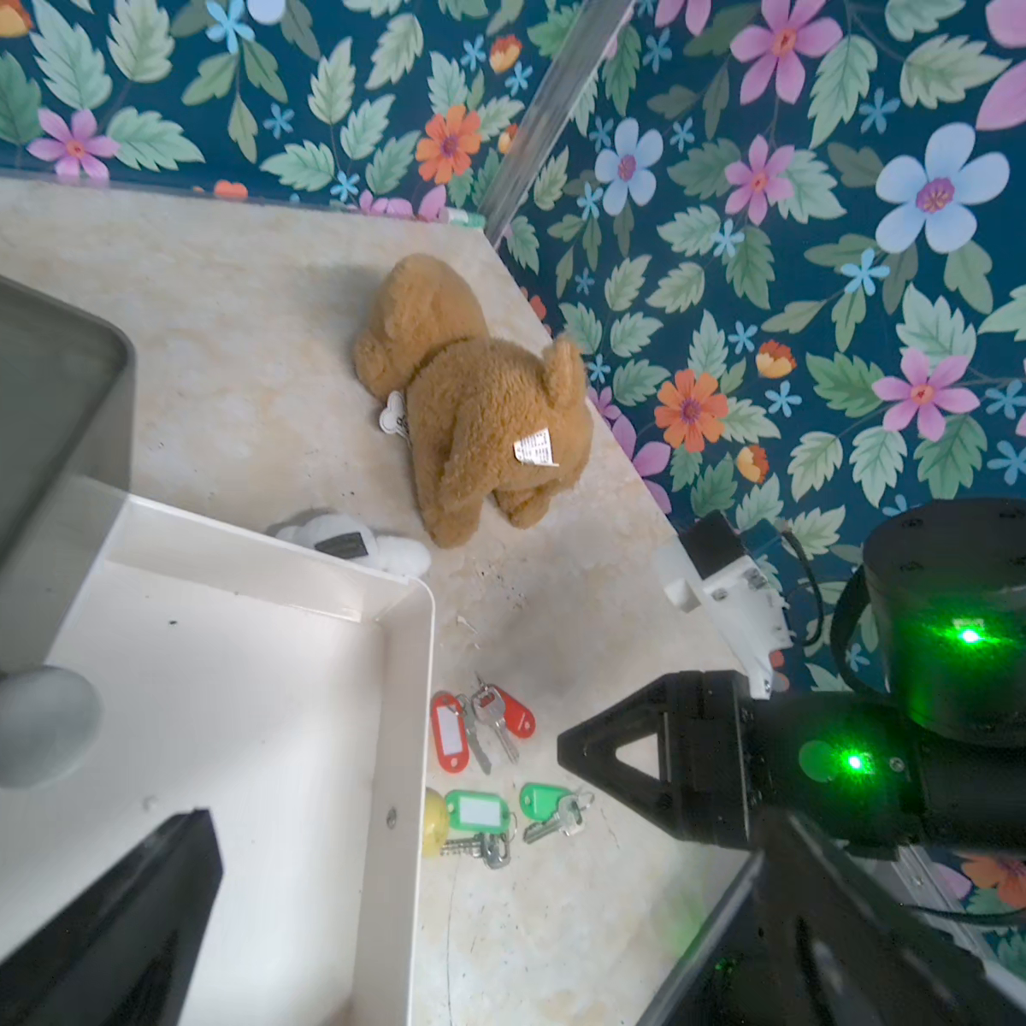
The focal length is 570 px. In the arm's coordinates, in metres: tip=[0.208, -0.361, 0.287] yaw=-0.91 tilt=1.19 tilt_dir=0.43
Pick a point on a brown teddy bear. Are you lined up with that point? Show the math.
Brown teddy bear: pixel (484, 393)
Where the gripper would land if lowered vertically: (250, 931)
Error right in the picture ≈ 0.076 m
Error up in the picture ≈ 0.295 m
Picture right, in the arm's axes = (cos(yaw), sin(yaw)) = (cos(-0.91), sin(-0.91)) = (0.614, -0.790)
Picture up, in the arm's axes = (-sin(yaw), cos(yaw)) = (0.790, 0.614)
Move = error right × picture right + error up × picture up = 0.076 × (0.614, -0.790) + 0.295 × (0.790, 0.614) = (0.280, 0.121) m
New position = tip + move = (0.208, -0.361) + (0.280, 0.121) = (0.488, -0.240) m
Length of the move = √(0.280² + 0.121²) = 0.305 m
Lined up (within 0.02 m)? 0.305 ≥ 0.02, so no
